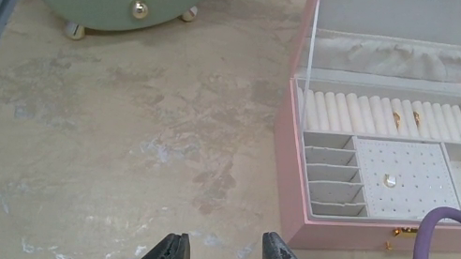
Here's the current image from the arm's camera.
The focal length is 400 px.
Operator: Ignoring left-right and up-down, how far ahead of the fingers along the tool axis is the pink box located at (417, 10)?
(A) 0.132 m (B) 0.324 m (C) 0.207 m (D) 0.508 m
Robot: B
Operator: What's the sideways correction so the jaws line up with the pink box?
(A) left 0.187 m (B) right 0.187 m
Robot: B
